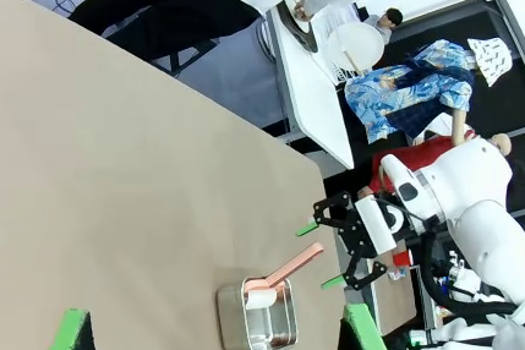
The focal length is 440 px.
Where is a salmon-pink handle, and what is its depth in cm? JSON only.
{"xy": [316, 249], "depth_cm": 67.5}
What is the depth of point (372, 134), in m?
2.14
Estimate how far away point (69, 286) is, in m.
0.46
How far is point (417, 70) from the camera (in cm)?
199.0
